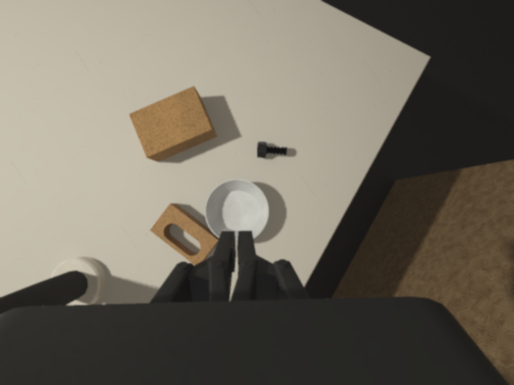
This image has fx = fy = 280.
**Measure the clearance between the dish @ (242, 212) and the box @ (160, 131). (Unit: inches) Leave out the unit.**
3

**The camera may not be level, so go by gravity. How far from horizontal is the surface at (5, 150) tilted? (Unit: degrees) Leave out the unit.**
0

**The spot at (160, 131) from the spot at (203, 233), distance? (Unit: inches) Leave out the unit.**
7

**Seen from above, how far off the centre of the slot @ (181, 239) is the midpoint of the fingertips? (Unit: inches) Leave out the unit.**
5

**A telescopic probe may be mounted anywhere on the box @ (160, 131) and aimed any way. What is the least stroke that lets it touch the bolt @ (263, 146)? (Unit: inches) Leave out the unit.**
3

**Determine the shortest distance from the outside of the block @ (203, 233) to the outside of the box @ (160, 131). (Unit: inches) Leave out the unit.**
3

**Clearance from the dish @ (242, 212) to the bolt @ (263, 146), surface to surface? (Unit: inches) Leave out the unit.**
2

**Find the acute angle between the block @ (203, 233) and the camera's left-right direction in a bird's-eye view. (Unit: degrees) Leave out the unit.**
37

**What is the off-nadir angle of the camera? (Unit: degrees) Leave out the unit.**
3

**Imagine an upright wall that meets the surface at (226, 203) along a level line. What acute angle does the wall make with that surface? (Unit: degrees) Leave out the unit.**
89

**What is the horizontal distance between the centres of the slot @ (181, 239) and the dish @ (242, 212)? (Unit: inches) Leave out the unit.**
4

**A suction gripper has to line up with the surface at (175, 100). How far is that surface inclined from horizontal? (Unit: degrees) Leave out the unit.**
0

